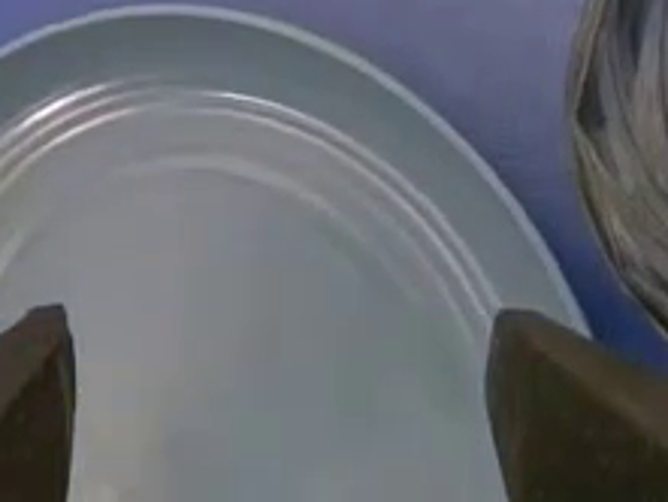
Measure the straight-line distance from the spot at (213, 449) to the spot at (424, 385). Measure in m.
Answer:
0.068 meters
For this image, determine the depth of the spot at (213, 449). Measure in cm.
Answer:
29.5 centimeters
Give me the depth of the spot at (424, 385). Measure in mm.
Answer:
272 millimeters
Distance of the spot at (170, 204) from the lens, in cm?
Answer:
29.4 centimeters
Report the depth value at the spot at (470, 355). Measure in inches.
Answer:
10.4 inches
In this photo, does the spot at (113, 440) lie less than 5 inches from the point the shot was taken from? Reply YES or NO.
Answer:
NO
